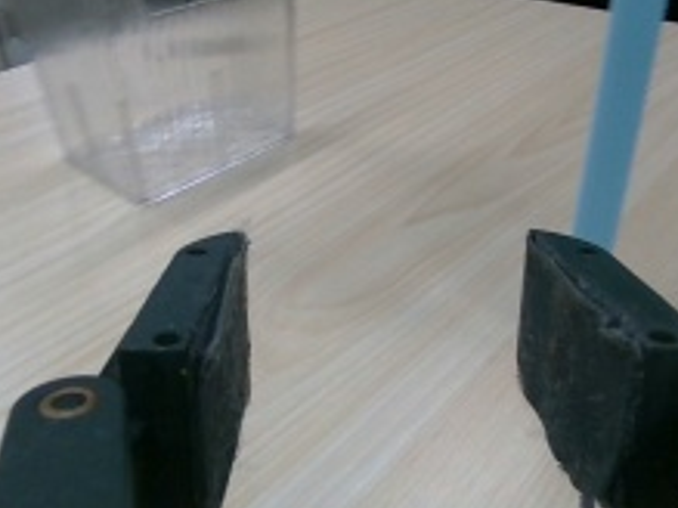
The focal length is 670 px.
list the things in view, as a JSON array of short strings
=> ["clear plastic container", "light blue strip or stick", "two dark gripper fingers", "light wood-grain surface"]
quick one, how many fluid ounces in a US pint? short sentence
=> There are 16 US fluid ounces in a US pint.
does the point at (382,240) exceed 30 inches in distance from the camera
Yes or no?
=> no
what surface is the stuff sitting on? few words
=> a light wood-grain surface
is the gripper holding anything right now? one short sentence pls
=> No, the gripper is open with nothing between its fingers.
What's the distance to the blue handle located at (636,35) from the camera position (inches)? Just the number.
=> 6.2
